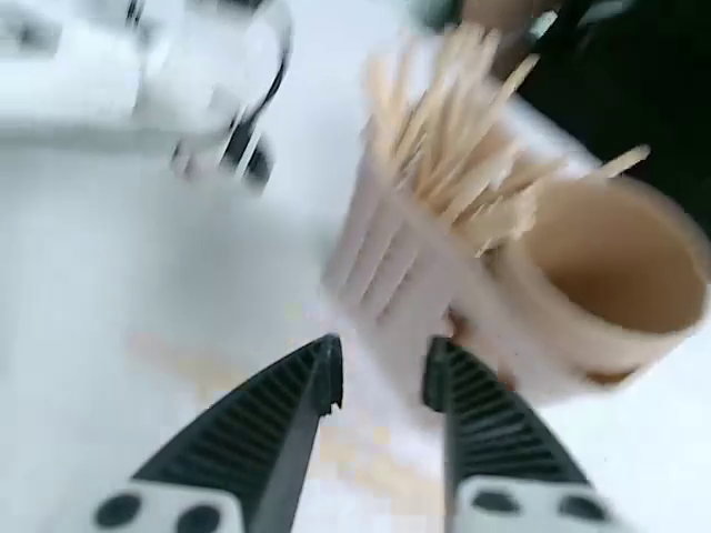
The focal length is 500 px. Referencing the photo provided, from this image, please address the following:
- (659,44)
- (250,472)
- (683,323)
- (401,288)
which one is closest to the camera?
(250,472)

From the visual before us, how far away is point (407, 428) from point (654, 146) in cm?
54.5

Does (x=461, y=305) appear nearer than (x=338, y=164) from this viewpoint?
Yes

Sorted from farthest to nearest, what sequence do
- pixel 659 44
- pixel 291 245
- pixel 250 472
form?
pixel 659 44 → pixel 291 245 → pixel 250 472

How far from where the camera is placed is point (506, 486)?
0.261ft

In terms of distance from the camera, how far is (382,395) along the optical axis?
32.0cm

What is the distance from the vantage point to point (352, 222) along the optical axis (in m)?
0.269

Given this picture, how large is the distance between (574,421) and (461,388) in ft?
0.895

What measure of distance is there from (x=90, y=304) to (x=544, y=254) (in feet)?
0.873

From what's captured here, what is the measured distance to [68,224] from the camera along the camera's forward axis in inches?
13.07

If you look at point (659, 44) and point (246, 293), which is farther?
point (659, 44)

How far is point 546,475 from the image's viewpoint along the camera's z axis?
8.3cm

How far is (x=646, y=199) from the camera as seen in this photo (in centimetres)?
19.6

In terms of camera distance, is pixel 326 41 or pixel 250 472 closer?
pixel 250 472

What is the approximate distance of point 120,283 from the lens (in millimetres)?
320

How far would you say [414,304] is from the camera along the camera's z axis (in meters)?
0.254

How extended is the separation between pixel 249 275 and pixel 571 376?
0.731 feet

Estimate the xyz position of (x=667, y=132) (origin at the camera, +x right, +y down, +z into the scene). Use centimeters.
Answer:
(37.5, -16.8, 62.8)

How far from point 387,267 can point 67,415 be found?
7.71 inches

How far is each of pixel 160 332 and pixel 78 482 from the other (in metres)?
0.090

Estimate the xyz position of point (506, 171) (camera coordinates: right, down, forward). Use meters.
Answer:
(0.057, -0.039, 0.204)

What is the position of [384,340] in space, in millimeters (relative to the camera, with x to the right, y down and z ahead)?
(11, 46, 315)

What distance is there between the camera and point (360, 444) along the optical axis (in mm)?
303
